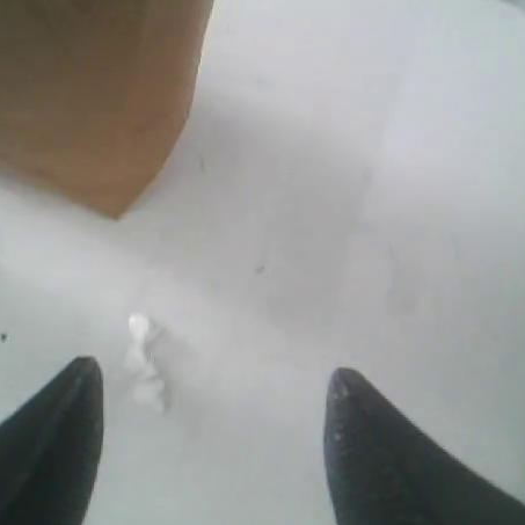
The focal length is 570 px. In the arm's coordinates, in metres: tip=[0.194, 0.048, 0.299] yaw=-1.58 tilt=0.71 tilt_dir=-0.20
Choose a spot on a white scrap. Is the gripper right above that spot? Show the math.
White scrap: at (146, 363)
Spot straight below the gripper: (140, 438)
Offset right in the picture ≈ 0.002 m
Offset up in the picture ≈ 0.051 m
Picture right, in the arm's axes = (cos(yaw), sin(yaw)) = (cos(-1.58), sin(-1.58)) = (-0.009, -1.000)
Picture up, in the arm's axes = (-sin(yaw), cos(yaw)) = (1.000, -0.009)
Move = offset right * picture right + offset up * picture up = 0.002 * (-0.009, -1.000) + 0.051 * (1.000, -0.009) = (0.051, -0.002) m
New position = tip + move = (0.194, 0.048) + (0.051, -0.002) = (0.245, 0.046) m
Length of the move = sqrt(0.051^2 + (-0.002)^2) = 0.051 m
Lined up (within 0.02 m)? 0.051 >= 0.02, so no
